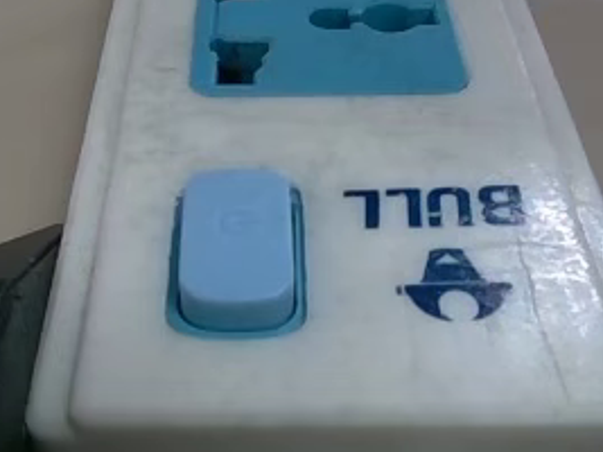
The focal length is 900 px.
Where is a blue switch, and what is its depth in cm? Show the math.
Pixel: (238, 267)
Opposite edges: (177, 251), (296, 251)
Span in the image = 296 - 177 = 119 px
Actual span ≈ 1.1 cm
Distance = focal length * actual span / span in the image = 900 * 1.1 / 119 = 8.3 cm
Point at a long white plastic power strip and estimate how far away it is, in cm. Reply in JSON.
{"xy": [459, 385], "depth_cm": 7.5}
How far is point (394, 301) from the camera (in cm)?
8.1
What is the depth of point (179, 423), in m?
0.073
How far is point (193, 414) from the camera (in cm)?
7.3
